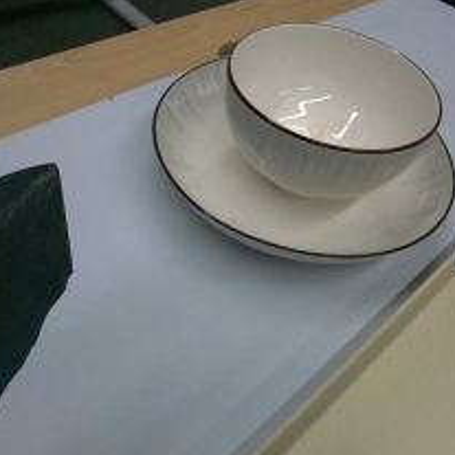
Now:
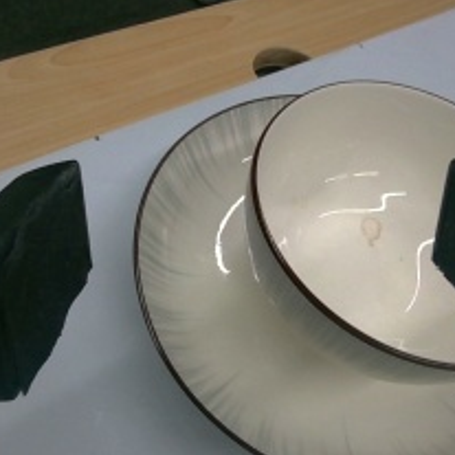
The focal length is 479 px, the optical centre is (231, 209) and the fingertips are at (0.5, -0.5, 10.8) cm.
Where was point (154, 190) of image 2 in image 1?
[161, 112]
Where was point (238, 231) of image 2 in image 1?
[222, 139]
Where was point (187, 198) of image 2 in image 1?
[184, 123]
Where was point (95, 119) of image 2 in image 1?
[103, 94]
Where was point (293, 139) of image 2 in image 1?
[253, 62]
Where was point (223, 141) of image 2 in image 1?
[204, 86]
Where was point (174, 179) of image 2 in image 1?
[173, 107]
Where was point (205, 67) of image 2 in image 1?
[181, 57]
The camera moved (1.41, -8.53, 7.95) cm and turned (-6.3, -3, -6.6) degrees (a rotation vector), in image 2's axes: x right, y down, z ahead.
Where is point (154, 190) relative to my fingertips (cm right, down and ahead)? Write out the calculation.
In image 1: (161, 112)
Lens distortion: small
Corrected for the turn = (161, 112) rotated by (6.3, 3, 6.6) degrees = (200, 50)
Parallax in y = 50 - 190 = -140 px
Pixels from centre = 50 - 209 = -159 px
Depth = (focal length * move down - pixels from centre * move ahead) / parallax = (479 * (-8.53) - (-159) * 7.95) / (-140) = (-4085.87 - (-1264.05)) / (-140) = -2821.82 / (-140) = 20.2 cm
Right of the camera = (x - centre x) * depth / focal length = (154 - 231) * 20.2 / 479 = -3.2 cm
Down from the camera = (y - centre y) * depth / focal length = (190 - 209) * 20.2 / 479 = -0.8 cm
Offset = (right, down, depth) - fingertips = (-3.2, -0.8, 20.2) - (0.5, -0.5, 10.8) = (-3.7, -0.3, 9.4) cm
Between the fingers? no
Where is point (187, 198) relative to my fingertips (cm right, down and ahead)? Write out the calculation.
In image 1: (184, 123)
Lens distortion: small
Corrected for the turn = (184, 123) rotated by (6.3, 3, 6.6) degrees = (222, 64)
Parallax in y = 64 - 198 = -134 px
Pixels from centre = 64 - 209 = -145 px
Depth = (focal length * move down - pixels from centre * move ahead) / parallax = (479 * (-8.53) - (-145) * 7.95) / (-134) = (-4085.87 - (-1152.75)) / (-134) = -2933.12 / (-134) = 21.9 cm
Right of the camera = (x - centre x) * depth / focal length = (187 - 231) * 21.9 / 479 = -2.0 cm
Down from the camera = (y - centre y) * depth / focal length = (198 - 209) * 21.9 / 479 = -0.5 cm
Offset = (right, down, depth) - fingertips = (-2.0, -0.5, 21.9) - (0.5, -0.5, 10.8) = (-2.5, 0.0, 11.1) cm
Between the fingers? no
